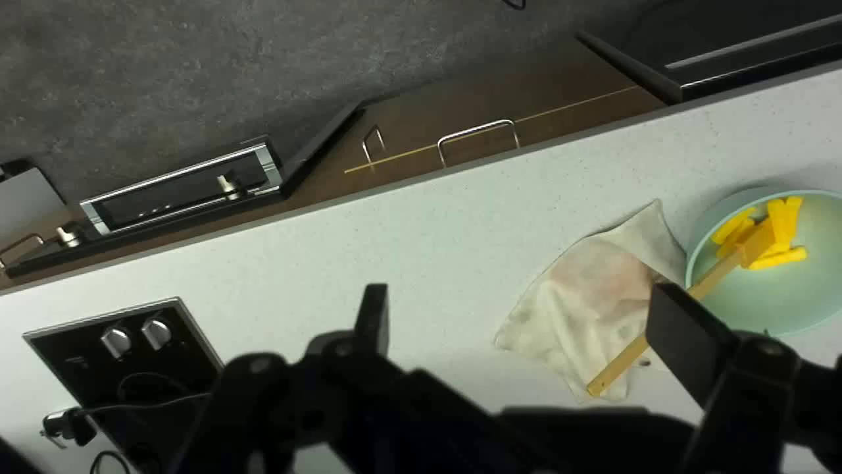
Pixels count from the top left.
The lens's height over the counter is 0.530m.
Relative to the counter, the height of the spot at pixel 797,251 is 0.020m.
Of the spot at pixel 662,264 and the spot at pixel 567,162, the spot at pixel 662,264 is higher.
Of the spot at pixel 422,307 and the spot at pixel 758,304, the spot at pixel 758,304 is higher.
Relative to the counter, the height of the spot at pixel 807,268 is 0.025m.
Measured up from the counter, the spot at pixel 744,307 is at 0.035m.
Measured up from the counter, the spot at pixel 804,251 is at 0.021m.
